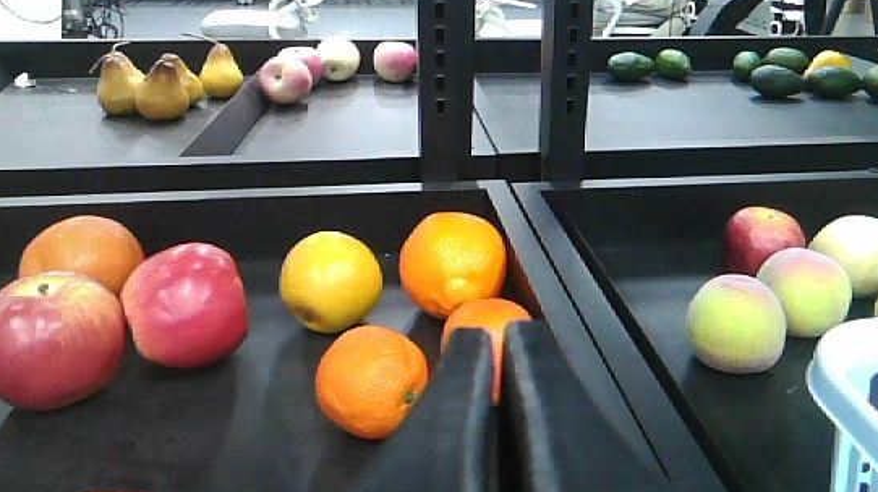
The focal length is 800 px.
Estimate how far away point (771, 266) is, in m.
0.695
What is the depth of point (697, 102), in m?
1.416
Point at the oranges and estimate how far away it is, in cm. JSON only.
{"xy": [452, 262], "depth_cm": 65.7}
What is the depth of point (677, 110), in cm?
134.8
